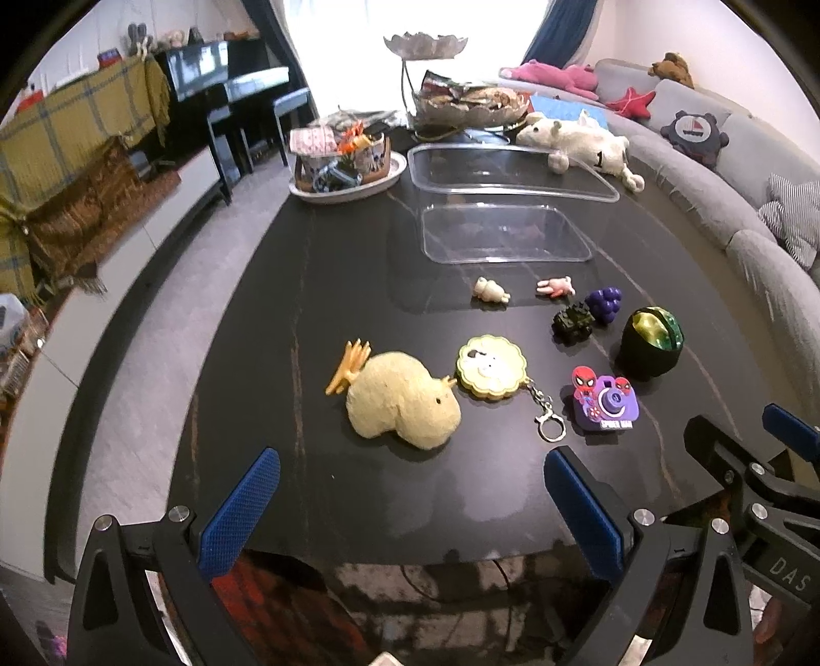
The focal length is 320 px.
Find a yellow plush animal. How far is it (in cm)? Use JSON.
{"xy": [403, 401], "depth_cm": 20.1}
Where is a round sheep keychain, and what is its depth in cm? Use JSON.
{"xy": [492, 367], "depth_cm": 24.5}
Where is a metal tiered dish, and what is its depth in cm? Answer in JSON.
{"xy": [469, 98], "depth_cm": 52.3}
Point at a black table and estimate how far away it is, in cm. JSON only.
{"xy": [318, 267], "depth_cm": 35.7}
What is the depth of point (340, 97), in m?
1.944
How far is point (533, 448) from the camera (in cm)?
21.8
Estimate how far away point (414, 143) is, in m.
0.595
